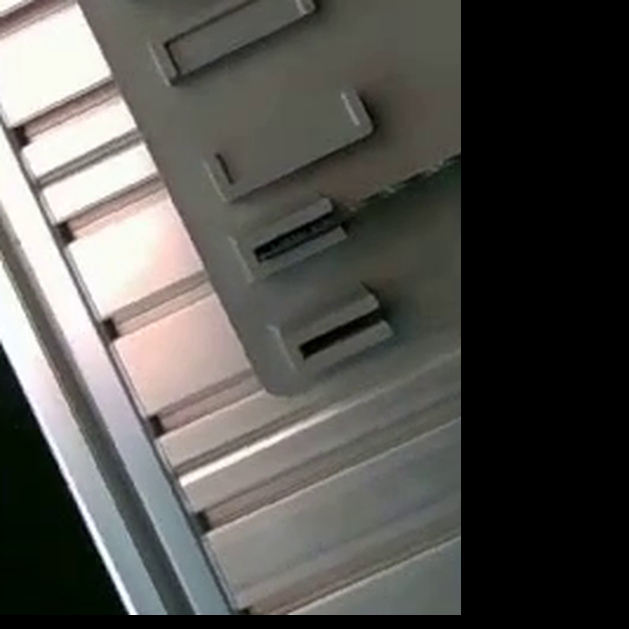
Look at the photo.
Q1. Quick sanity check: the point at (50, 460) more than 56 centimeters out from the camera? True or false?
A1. True

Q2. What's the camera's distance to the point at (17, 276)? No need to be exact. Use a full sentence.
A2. The z-distance from the camera to the point at (17, 276) is 35 centimeters.

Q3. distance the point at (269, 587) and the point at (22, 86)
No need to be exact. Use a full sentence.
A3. The point at (269, 587) and the point at (22, 86) sit about 21 centimeters from each other.

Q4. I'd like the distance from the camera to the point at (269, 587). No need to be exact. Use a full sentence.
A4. The point at (269, 587) sits 36 centimeters from the camera.

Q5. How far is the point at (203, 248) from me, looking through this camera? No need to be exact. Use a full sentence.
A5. The picture puts the point at (203, 248) at a depth of 34 centimeters.

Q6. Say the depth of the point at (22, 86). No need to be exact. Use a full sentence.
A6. The z-distance from the camera to the point at (22, 86) is 34 centimeters.

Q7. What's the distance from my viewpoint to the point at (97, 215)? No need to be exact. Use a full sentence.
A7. The point at (97, 215) has a depth from the camera of 35 centimeters.

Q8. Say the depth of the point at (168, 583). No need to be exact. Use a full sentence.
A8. The depth of the point at (168, 583) is 36 centimeters.

